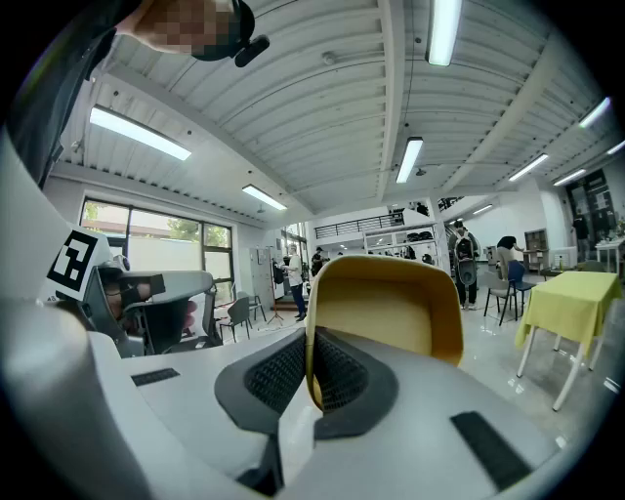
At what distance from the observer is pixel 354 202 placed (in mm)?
4066

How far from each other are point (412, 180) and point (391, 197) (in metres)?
0.849

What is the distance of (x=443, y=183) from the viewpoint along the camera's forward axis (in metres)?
2.971

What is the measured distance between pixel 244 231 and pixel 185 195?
6.254ft

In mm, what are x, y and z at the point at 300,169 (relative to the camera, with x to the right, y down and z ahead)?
(-246, -1472, 2423)

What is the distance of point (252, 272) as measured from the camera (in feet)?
11.915

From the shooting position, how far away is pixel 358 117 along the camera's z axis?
141.3cm

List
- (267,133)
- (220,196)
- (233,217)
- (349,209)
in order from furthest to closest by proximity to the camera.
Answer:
(349,209) > (233,217) > (220,196) > (267,133)

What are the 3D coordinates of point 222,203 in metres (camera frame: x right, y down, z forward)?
(-2.189, -1.147, 3.085)

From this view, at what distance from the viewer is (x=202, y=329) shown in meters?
2.154

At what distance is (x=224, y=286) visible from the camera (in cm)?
346.3

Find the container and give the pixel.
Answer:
[390, 315]

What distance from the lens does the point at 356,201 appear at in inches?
159.09

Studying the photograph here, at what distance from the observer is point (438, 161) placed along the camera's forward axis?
214.9 centimetres

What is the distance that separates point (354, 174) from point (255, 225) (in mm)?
3205

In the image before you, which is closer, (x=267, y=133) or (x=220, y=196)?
(x=267, y=133)

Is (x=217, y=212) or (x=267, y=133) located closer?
(x=267, y=133)

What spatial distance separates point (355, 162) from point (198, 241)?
382.1 centimetres
